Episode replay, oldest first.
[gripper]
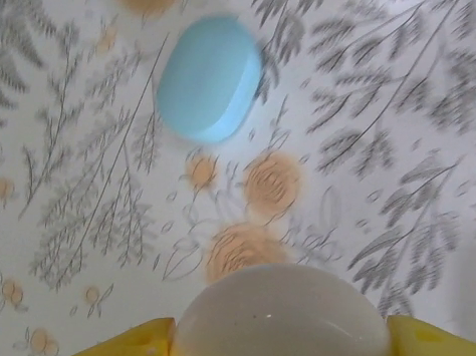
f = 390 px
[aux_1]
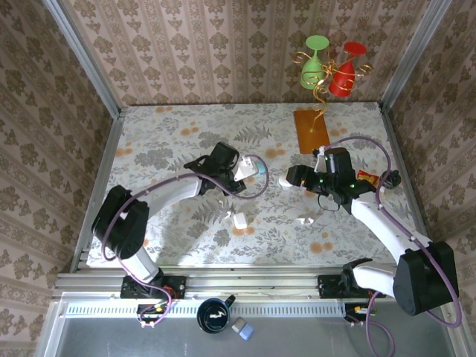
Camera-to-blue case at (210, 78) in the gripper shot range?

17.7 cm.

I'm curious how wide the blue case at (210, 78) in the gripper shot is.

4.3 cm.

